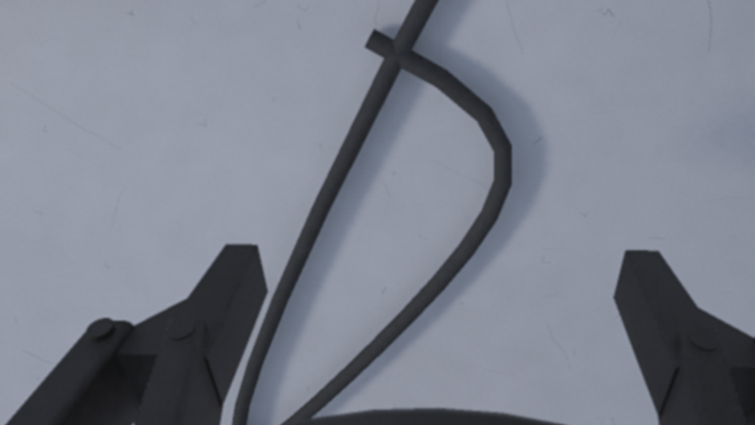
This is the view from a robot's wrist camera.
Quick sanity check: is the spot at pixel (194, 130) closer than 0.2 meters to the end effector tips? yes
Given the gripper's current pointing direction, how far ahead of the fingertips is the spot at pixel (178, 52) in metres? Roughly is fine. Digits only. 0.07
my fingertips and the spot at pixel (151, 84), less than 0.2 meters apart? yes
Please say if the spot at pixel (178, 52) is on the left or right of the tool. left
